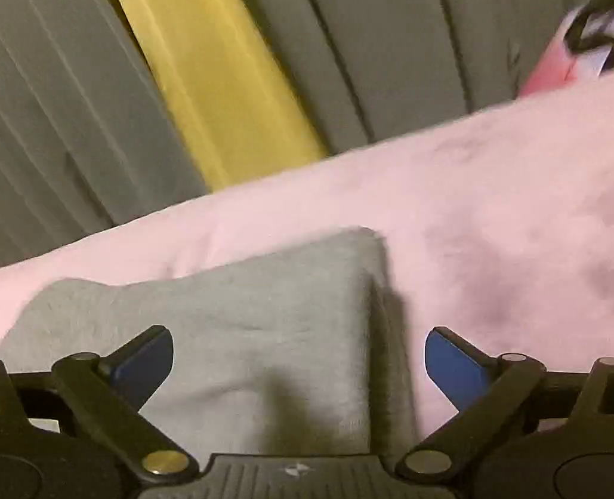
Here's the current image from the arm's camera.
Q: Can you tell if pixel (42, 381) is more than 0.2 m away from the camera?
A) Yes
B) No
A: B) No
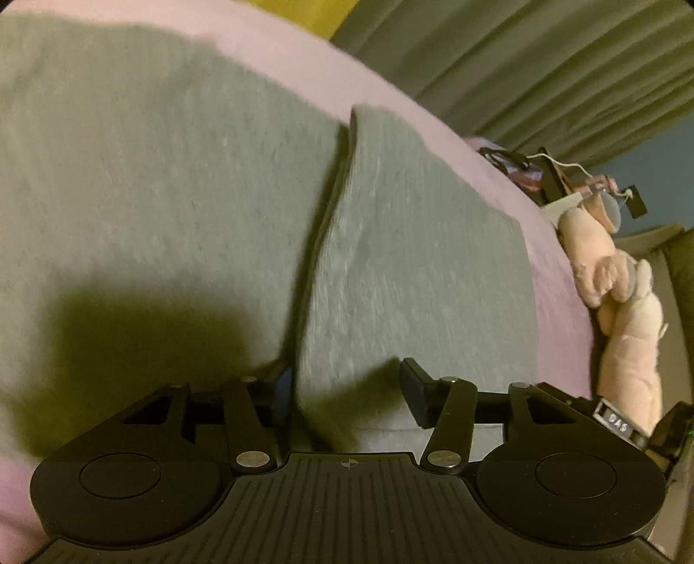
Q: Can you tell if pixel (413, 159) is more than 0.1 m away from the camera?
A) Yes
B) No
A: A) Yes
